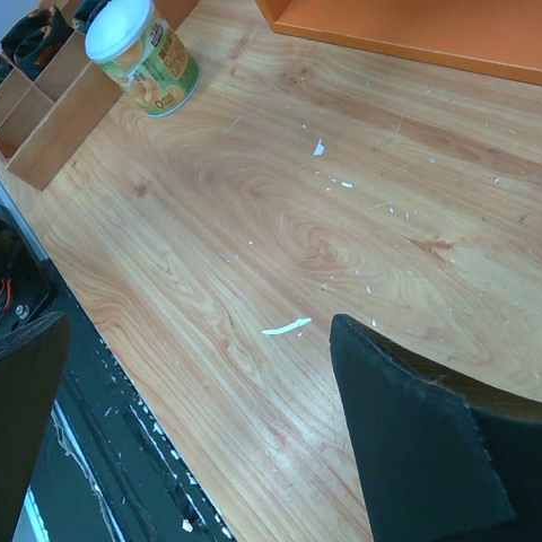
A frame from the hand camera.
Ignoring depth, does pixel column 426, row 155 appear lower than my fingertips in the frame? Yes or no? No
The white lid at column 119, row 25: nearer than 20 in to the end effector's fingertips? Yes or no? Yes
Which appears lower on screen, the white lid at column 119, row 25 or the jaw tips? The jaw tips
